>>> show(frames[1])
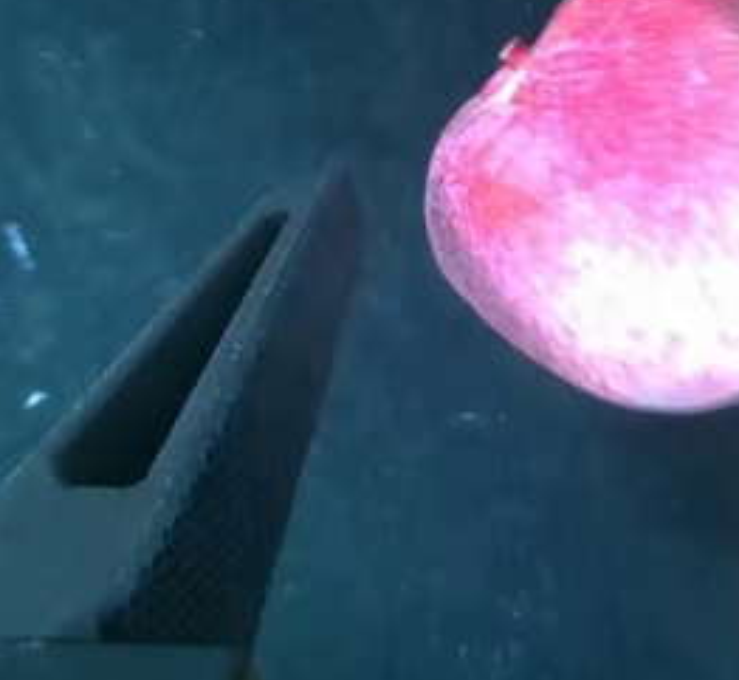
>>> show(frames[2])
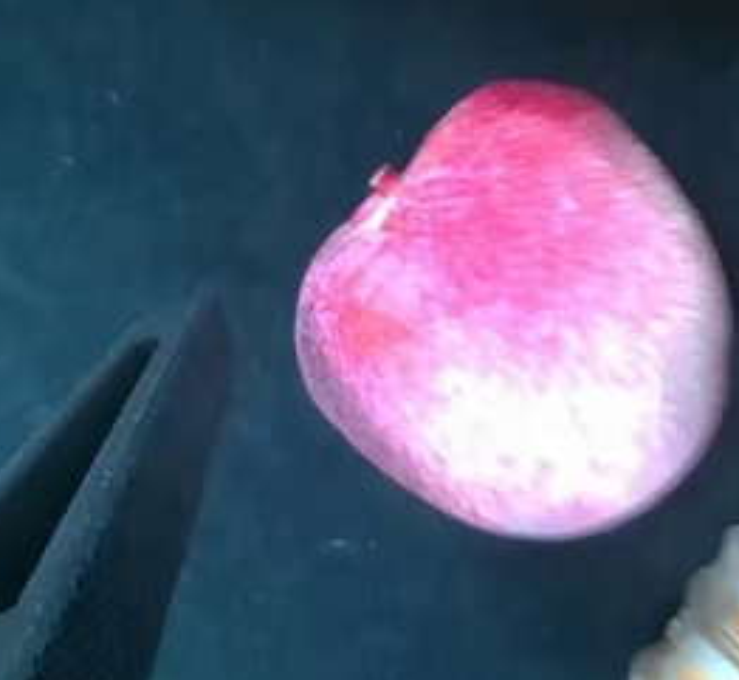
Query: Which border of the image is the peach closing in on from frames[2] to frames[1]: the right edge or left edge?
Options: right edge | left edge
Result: right edge
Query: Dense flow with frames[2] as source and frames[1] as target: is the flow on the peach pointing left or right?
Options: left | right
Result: right
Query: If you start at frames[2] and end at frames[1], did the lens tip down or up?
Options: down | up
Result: down
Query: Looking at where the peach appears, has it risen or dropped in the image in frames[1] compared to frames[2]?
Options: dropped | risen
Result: risen
